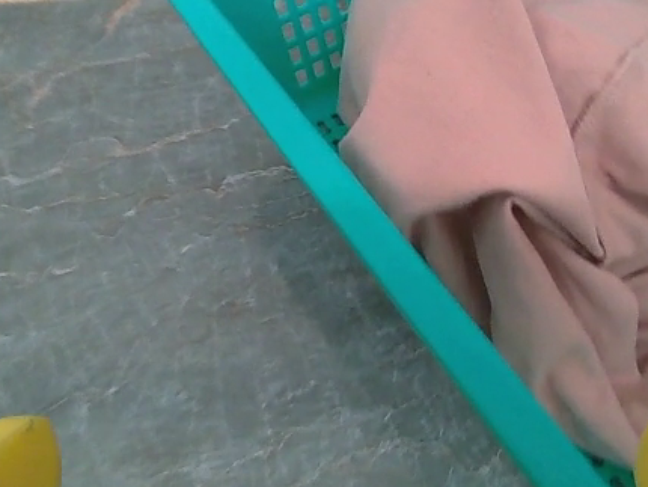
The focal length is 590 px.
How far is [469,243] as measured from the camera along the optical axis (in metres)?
0.20

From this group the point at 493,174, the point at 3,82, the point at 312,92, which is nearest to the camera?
the point at 493,174

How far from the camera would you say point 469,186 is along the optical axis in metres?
0.17

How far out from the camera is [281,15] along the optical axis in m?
0.28

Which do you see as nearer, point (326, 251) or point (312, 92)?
point (326, 251)

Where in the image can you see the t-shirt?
(580, 166)

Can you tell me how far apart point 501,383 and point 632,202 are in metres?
0.09

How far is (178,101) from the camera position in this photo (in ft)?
1.10

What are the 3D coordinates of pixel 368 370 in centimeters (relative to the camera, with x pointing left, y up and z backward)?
(-1.9, -5.4, -25.4)

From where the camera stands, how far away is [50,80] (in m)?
0.35

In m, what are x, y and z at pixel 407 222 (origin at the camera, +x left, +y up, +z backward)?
(-0.026, 0.007, -0.183)

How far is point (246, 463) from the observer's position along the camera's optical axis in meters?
0.24

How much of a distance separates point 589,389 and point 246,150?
0.664 feet

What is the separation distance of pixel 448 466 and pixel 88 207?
0.21 metres

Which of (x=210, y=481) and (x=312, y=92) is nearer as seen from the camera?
(x=210, y=481)

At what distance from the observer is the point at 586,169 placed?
0.647 ft

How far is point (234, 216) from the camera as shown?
0.30 m

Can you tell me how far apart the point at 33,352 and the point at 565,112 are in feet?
0.81
